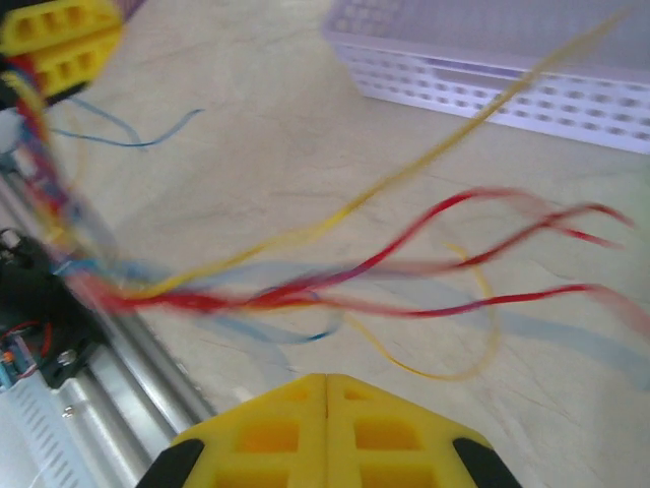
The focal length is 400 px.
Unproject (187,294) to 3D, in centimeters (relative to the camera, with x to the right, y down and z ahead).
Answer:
(-12.3, 4.5, 36.8)

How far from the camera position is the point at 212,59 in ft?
1.573

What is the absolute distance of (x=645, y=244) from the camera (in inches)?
9.88

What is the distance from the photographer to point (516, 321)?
0.859 ft

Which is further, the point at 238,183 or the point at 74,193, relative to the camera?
the point at 74,193

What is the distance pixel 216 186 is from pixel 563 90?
11.85 inches

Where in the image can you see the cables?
(306, 295)

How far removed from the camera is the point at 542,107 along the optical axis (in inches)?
10.55

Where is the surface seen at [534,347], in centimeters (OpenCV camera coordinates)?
(13.7, 6.5, 25.3)

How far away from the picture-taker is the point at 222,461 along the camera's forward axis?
0.059 metres

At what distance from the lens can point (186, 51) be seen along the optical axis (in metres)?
0.505

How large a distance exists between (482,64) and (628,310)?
0.176 meters

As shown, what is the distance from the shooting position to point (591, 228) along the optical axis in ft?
0.871

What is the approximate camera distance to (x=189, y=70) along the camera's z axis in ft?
1.599

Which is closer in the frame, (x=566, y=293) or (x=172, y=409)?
(x=566, y=293)

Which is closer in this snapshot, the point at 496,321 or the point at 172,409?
the point at 496,321

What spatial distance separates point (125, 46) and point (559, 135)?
568mm

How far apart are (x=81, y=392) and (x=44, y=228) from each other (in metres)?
0.225
